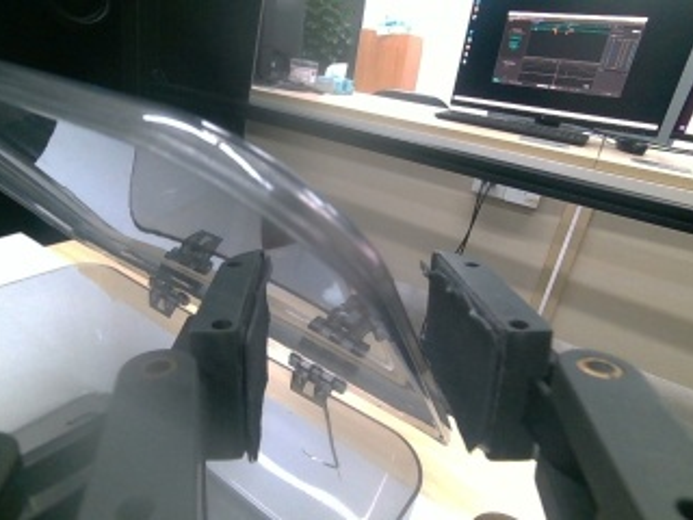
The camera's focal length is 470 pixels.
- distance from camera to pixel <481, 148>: 113.8 centimetres.
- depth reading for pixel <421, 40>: 379.6 centimetres.
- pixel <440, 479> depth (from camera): 32.1 centimetres.
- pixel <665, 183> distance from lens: 109.7 centimetres.
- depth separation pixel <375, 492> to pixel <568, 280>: 109.2 centimetres.
